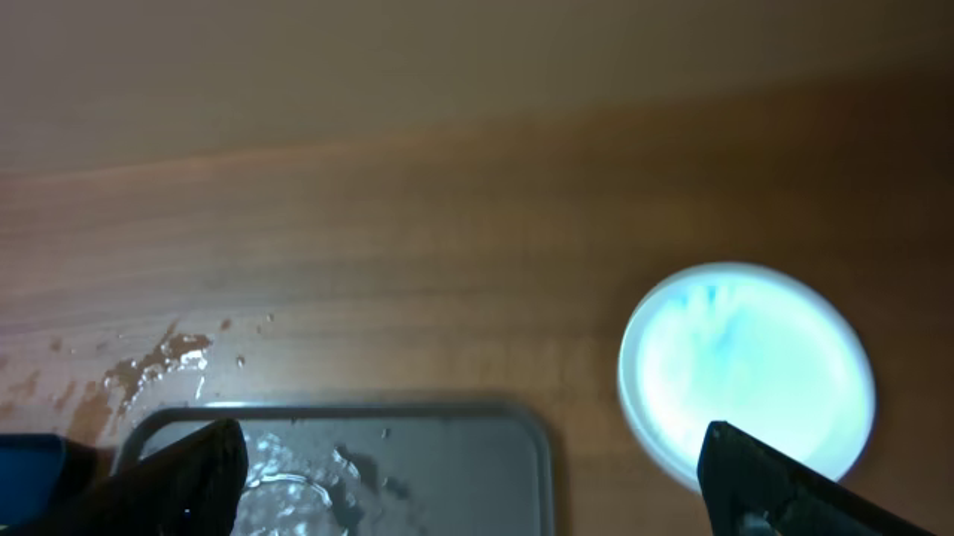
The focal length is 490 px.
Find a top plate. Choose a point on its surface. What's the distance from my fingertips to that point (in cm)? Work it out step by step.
Where the fingertips would meet: at (471, 443), depth ~ 9.5 cm
Top plate: at (743, 356), depth ~ 41.1 cm
Ahead = object depth - fingertip depth = 41.1 - 9.5 = 31.6 cm
Right of the fingertips ~ 23.2 cm
Down from the fingertips ~ 4.2 cm
Total distance = sqrt(ahead**2 + right**2 + down**2) = sqrt(31.6**2 + 23.2**2 + 4.2**2) = 39.4 cm
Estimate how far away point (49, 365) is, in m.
0.53
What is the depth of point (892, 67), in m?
0.53
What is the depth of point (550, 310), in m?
0.47
